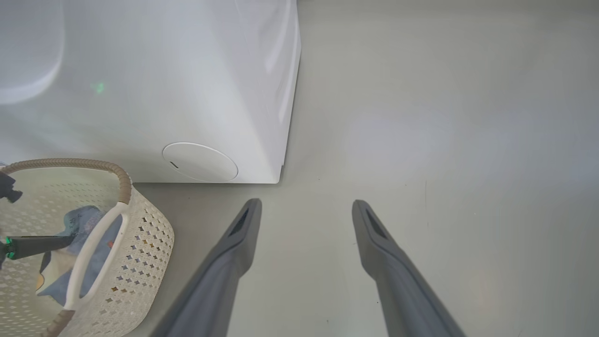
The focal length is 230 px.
### Which one is less deep in the scene, the white washing machine at (187, 84) or the surface at (435, 220)?
The white washing machine at (187, 84) is closest.

### Estimate the real-world distance between the surface at (339, 133) and the white washing machine at (187, 84). (Unit: cm) No need to be exact.
29 centimeters

### Let me know the depth of the surface at (242, 45). (Unit: cm) No need to be exact.
The camera is 22 centimeters from the surface at (242, 45).

### Which sits in front relative to the camera, the surface at (342, 223) or the surface at (137, 201)?
The surface at (137, 201) is nearer.

### Camera-to-surface at (339, 133) range? (Unit: cm) No need to be exact.
Close to 44 centimeters.

### Is the surface at (314, 126) located more distant from the camera compared to the surface at (214, 171)?
yep

